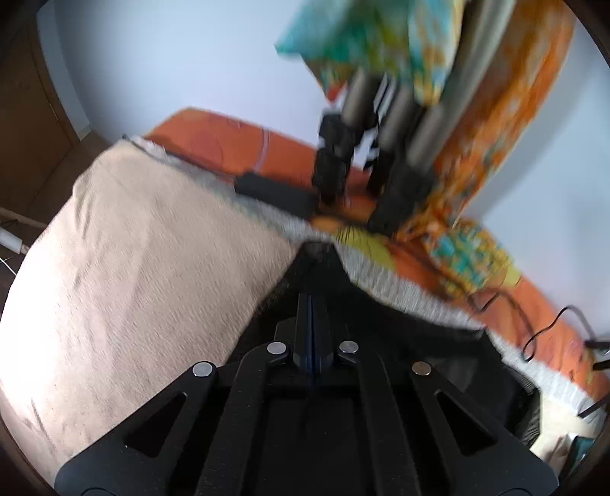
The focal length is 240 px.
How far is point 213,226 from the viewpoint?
153 mm

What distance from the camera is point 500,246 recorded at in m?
0.162

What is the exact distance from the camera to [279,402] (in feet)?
0.197

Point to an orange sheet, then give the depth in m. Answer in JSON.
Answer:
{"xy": [228, 140], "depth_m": 0.213}

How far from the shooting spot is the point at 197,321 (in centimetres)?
12.1

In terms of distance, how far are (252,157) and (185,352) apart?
0.166m

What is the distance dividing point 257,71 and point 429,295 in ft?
0.809

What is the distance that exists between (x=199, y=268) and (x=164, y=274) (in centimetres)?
2.5

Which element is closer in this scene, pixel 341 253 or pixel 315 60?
pixel 315 60

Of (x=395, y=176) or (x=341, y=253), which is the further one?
(x=341, y=253)

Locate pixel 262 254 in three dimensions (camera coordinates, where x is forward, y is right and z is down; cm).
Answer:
(14.7, -2.8, 0.9)

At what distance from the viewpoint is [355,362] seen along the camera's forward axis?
7.1cm

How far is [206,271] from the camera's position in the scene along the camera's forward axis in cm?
13.7

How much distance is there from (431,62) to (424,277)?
0.444ft

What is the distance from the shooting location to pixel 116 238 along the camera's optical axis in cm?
14.1

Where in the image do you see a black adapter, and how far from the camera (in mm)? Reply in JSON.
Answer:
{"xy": [275, 192], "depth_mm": 172}

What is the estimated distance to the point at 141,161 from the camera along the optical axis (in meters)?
0.184

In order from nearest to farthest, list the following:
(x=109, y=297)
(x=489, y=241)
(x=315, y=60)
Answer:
(x=315, y=60) → (x=109, y=297) → (x=489, y=241)

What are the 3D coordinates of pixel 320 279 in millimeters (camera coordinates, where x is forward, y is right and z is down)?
(140, 9, 23)

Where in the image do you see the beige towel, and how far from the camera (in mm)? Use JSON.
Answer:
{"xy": [144, 267], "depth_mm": 133}
